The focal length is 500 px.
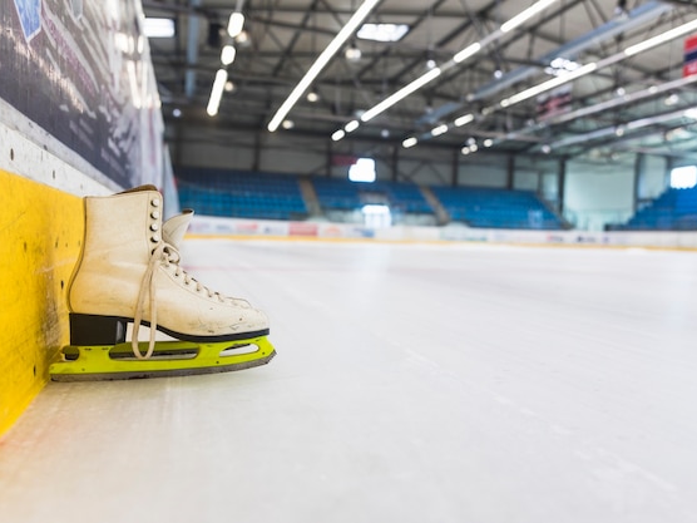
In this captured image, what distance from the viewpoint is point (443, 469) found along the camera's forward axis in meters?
0.67

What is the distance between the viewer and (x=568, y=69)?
10873mm

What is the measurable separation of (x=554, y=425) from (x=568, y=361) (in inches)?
19.3

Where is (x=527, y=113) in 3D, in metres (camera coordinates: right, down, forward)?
(7.27, -6.02, 20.12)

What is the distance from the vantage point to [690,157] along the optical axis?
78.2 feet

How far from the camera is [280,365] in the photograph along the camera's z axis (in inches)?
47.2

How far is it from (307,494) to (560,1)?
12.7 m

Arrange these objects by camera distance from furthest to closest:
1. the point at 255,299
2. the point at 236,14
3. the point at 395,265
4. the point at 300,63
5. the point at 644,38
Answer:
the point at 300,63, the point at 644,38, the point at 236,14, the point at 395,265, the point at 255,299

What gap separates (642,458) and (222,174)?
2240 centimetres

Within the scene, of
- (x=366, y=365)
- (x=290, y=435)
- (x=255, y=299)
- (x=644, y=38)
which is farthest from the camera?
(x=644, y=38)

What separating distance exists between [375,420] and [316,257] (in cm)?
535

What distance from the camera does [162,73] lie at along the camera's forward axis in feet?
53.7

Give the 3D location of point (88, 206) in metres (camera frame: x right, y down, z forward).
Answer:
(-0.55, -0.12, 1.05)

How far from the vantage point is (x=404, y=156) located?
25079 millimetres

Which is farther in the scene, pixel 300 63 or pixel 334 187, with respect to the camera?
pixel 334 187

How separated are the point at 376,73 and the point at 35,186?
16.1 m

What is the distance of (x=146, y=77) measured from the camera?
4.56 m

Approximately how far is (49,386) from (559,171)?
28721mm

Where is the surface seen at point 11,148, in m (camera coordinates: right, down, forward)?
(-0.63, -0.21, 0.93)

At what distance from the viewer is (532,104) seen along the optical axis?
733 inches

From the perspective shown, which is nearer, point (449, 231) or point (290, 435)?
point (290, 435)

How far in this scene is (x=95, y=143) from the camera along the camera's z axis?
82.6 inches

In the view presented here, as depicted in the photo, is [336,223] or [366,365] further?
[336,223]
